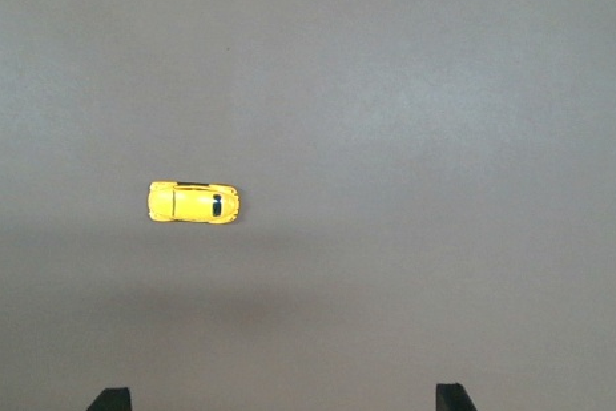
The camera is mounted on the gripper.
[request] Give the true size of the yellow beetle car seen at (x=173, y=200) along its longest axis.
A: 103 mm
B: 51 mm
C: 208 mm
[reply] A
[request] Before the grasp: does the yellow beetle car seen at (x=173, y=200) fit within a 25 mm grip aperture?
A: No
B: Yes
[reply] A
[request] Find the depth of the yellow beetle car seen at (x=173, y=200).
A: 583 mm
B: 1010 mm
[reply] A
